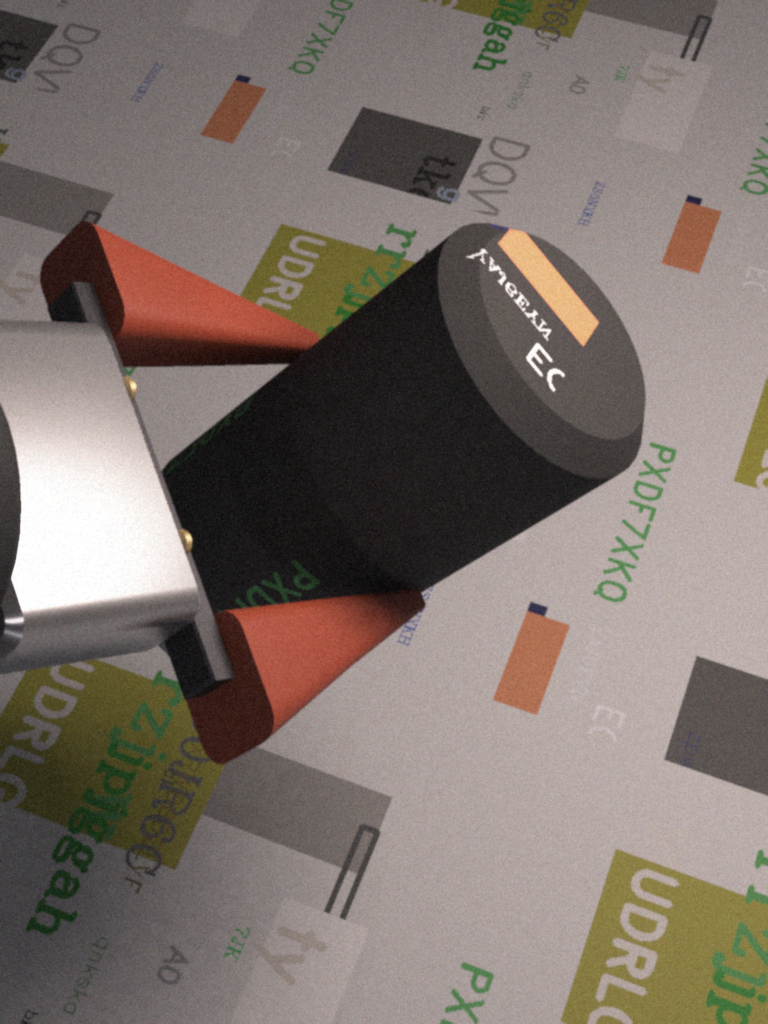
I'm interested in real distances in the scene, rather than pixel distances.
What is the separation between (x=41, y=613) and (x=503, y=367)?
101 millimetres

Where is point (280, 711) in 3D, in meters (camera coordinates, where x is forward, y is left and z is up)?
(0.284, 0.020, -0.038)

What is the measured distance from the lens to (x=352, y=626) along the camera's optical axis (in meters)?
0.31

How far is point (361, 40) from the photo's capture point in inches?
26.38

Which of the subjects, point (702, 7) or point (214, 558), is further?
point (702, 7)

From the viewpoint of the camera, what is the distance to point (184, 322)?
1.043ft

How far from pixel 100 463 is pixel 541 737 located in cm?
25.1

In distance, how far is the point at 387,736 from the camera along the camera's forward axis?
492 mm

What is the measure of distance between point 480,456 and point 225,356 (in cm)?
7.2

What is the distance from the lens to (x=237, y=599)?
1.134 feet

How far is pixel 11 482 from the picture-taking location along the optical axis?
0.793 feet

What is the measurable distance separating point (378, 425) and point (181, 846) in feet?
0.71

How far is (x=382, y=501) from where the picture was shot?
1.029 ft

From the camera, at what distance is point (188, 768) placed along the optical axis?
0.49 metres

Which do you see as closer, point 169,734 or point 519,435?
point 519,435

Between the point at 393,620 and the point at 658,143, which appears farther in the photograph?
the point at 658,143

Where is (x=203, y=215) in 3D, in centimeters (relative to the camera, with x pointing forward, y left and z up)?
(61.6, 7.5, 12.3)
